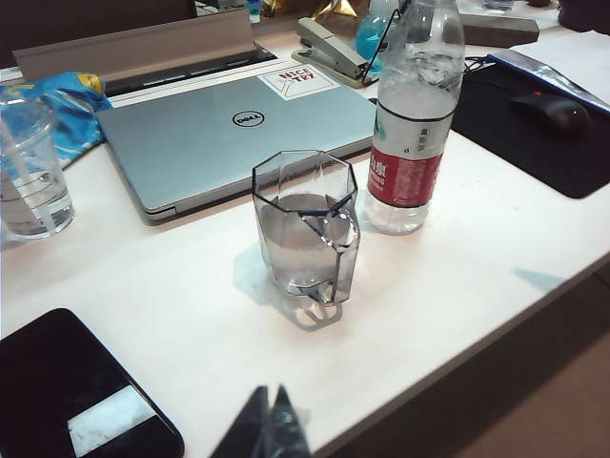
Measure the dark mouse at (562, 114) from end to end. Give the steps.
Physical span ≈ 9.2 cm
Endpoints: (525, 94), (587, 128)
Span in pixels = √((587 - 525)² + (128 - 94)²) = 71 px
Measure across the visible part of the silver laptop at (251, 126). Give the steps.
Physical span ≈ 32.0 cm
Endpoints: (120, 170), (354, 92)
Span in pixels = √((354 - 120)² + (170 - 92)²) = 247 px
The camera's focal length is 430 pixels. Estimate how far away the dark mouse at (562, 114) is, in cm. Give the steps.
Depth = focal length · physical span / span in pixels = 430 · 9.2 / 71 = 55.7 cm
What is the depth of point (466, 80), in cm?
67.1
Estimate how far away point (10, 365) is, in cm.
30.6
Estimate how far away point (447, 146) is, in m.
0.542
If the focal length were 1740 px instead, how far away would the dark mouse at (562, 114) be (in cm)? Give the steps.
Depth = focal length · physical span / span in pixels = 1740 · 9.2 / 71 = 225.5 cm
